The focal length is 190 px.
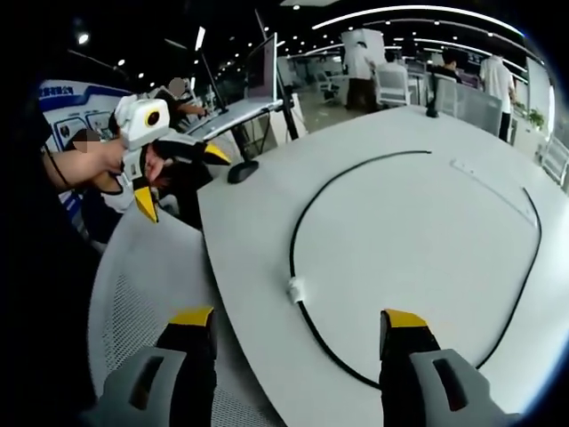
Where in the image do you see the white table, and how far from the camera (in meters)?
[400,250], 0.234 meters

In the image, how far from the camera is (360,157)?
1.413 ft

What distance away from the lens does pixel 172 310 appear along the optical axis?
0.202 metres

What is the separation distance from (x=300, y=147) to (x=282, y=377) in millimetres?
564

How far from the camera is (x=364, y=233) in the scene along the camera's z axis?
0.895 ft

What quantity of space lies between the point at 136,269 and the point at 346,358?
0.966 feet

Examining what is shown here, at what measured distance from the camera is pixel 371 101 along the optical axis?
2.664m

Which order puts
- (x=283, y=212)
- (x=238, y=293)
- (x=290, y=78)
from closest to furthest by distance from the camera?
(x=238, y=293) < (x=283, y=212) < (x=290, y=78)

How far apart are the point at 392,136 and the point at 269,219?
0.469 meters

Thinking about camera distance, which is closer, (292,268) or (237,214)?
(292,268)

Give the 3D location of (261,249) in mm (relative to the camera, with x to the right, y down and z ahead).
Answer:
(-49, 45, 300)

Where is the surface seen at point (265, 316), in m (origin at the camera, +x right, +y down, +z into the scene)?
(-0.034, 0.121, 0.218)

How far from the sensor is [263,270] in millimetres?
270

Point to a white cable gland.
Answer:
[295,288]

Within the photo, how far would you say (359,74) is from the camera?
244.4 centimetres

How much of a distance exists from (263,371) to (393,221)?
28.4 cm

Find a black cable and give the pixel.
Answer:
(292, 253)

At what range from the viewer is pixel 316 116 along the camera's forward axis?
3.232m

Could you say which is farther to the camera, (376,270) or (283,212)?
(283,212)

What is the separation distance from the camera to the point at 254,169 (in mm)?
493
